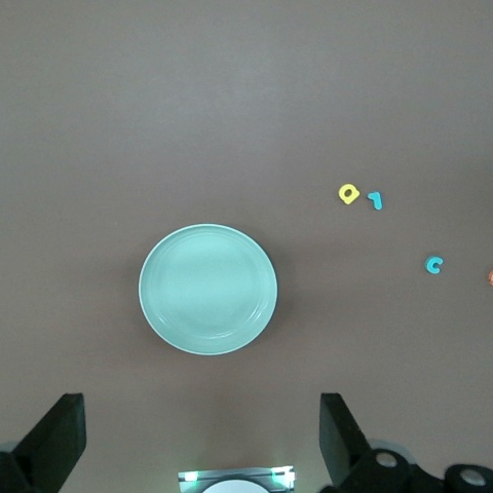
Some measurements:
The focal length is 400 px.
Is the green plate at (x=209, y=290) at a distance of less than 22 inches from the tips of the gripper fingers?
yes
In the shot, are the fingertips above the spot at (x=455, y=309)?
no
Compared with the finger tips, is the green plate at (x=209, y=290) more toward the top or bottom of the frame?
top
